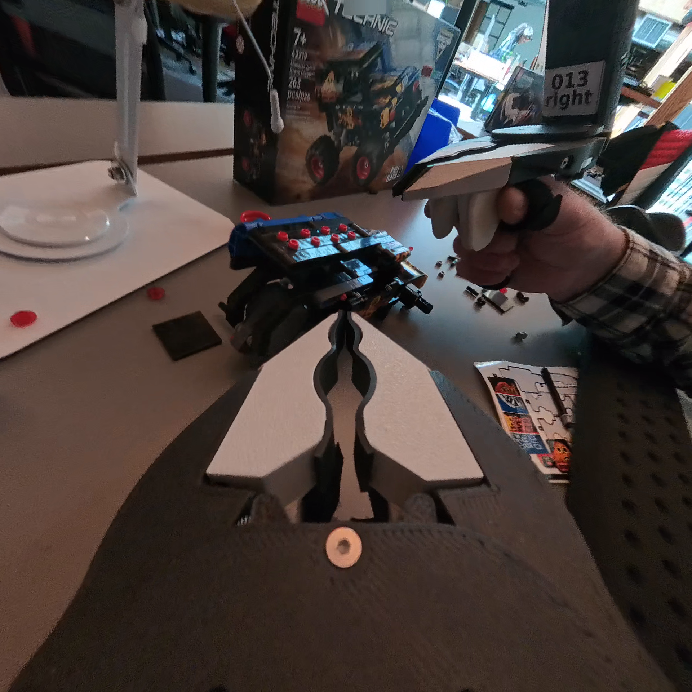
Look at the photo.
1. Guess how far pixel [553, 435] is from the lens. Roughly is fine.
It's about 9 in away.
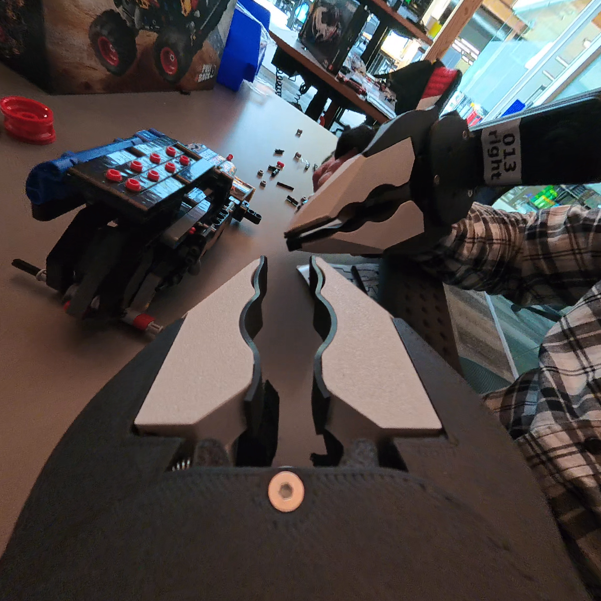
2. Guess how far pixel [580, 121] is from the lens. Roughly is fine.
It's about 6 in away.
